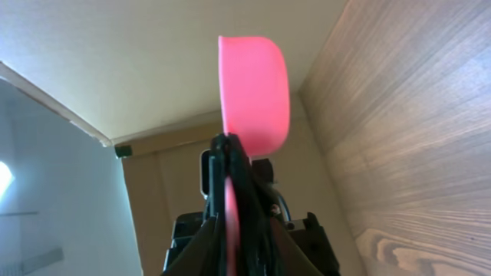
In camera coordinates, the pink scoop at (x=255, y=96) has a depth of 5 in.
